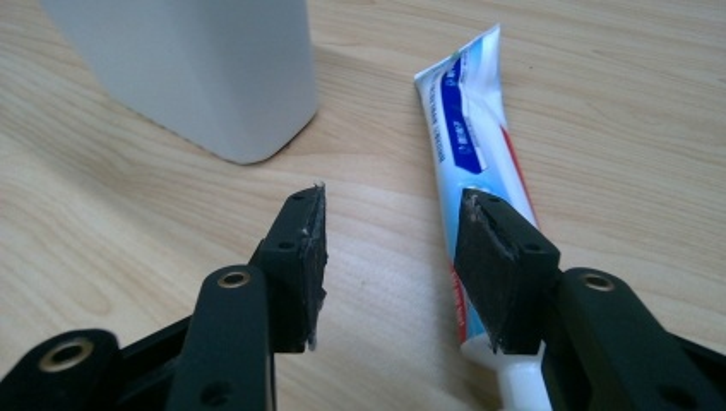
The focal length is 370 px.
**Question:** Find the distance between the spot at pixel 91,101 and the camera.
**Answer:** 0.246 m.

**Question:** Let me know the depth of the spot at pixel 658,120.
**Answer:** 0.218 m.

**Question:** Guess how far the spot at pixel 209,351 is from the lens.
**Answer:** 0.053 m.

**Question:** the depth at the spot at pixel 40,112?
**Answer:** 0.241 m.

